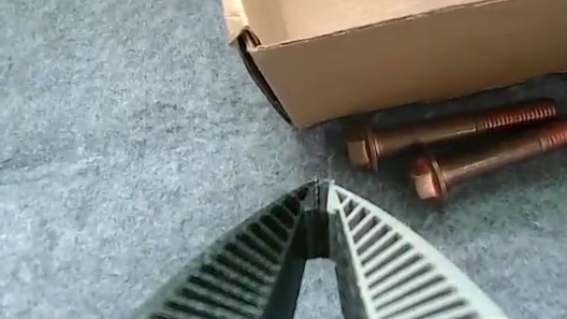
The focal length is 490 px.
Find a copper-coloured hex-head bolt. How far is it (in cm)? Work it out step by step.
Position in the image: (368, 144)
Edge pixels: (348, 152), (530, 123)
Span in pixels = sqrt((530 - 348)^2 + (152 - 123)^2) = 184 px
Physical span: about 5.8 cm
Depth = focal length * physical span / span in pixels = 490 * 5.8 / 184 = 15.4 cm
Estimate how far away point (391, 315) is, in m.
0.08
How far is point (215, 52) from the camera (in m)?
0.18
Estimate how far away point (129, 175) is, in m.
0.16
